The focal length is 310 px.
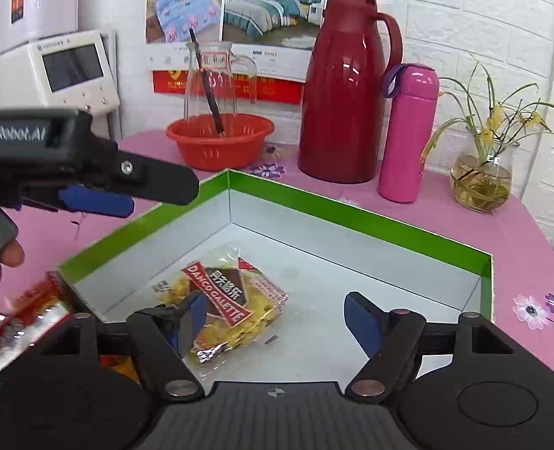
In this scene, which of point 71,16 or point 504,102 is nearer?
point 504,102

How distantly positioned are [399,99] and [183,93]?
468 millimetres

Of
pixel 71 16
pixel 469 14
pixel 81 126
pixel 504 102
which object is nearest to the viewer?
pixel 81 126

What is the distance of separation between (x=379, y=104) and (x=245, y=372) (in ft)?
1.35

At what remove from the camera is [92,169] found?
0.11 m

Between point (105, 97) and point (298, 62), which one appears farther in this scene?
point (105, 97)

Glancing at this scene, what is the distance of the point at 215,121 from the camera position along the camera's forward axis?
51.9cm

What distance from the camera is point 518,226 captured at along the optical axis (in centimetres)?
39.8

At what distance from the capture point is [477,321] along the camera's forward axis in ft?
0.27

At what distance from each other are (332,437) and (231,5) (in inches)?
25.39

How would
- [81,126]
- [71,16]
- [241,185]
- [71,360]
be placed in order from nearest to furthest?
1. [71,360]
2. [81,126]
3. [241,185]
4. [71,16]

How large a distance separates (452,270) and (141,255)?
0.904 feet

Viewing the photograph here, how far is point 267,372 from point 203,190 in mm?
187

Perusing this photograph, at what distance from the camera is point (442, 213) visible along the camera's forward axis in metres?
0.42

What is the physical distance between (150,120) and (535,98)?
84.3 cm

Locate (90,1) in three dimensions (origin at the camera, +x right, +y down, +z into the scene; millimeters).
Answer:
(-495, -587, 575)

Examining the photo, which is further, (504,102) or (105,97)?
(105,97)

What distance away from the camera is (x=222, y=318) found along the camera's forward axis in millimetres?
217

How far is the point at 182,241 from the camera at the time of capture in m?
0.31

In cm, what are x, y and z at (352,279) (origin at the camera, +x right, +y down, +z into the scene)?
(7.2, 5.2, 29.9)

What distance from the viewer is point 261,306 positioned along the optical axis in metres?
0.23

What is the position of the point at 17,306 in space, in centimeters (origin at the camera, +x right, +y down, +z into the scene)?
(-17.6, 5.7, 15.8)

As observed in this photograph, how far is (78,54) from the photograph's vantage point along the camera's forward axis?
0.56m
